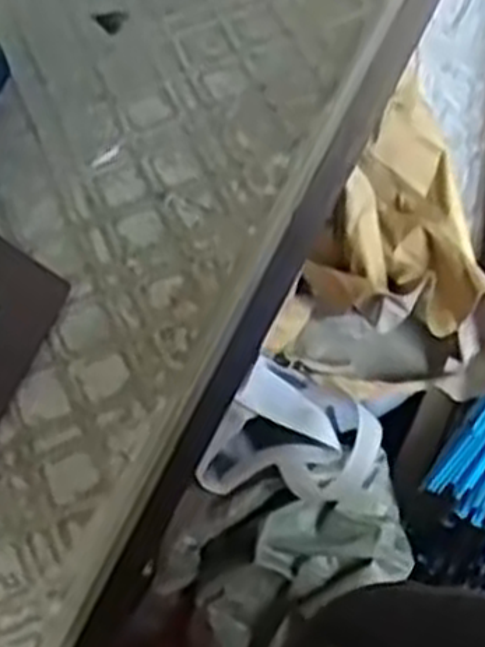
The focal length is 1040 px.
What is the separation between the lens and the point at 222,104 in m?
0.393

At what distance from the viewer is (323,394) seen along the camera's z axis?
93.8 cm

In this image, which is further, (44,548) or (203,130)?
(203,130)

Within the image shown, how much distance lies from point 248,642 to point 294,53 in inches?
26.12

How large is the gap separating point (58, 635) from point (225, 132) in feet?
0.616

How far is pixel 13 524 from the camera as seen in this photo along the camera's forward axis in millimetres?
306

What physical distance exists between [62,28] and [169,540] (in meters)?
0.548

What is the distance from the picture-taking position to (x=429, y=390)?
36.54 inches

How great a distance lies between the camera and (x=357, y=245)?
2.951 ft

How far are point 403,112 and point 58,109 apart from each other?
546mm

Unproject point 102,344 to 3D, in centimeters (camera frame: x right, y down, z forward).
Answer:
(-4.4, 0.7, 33.9)

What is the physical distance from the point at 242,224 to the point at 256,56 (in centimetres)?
7.7

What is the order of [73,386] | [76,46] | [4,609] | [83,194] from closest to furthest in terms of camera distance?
[4,609] → [73,386] → [83,194] → [76,46]

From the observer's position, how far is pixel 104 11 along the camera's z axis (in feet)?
1.399

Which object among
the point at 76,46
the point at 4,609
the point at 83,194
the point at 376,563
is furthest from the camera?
the point at 376,563

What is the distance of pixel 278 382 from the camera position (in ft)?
3.030

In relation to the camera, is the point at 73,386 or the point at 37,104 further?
the point at 37,104

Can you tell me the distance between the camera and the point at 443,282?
879mm

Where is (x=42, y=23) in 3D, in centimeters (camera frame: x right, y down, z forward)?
(-7.4, -11.0, 42.6)

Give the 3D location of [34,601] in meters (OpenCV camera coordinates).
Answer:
(-0.059, 0.079, 0.291)

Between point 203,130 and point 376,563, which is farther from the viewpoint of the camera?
point 376,563

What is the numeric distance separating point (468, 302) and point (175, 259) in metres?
0.566

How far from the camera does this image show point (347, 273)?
35.98 inches
